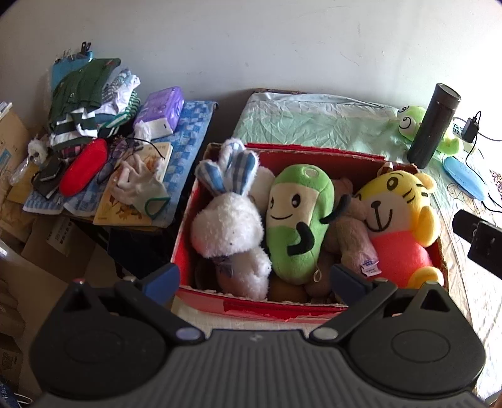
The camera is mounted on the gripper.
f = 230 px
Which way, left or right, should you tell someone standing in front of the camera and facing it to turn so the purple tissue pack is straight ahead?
right
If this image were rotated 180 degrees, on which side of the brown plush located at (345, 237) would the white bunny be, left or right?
right
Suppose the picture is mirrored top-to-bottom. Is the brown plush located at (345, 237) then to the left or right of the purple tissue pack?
right
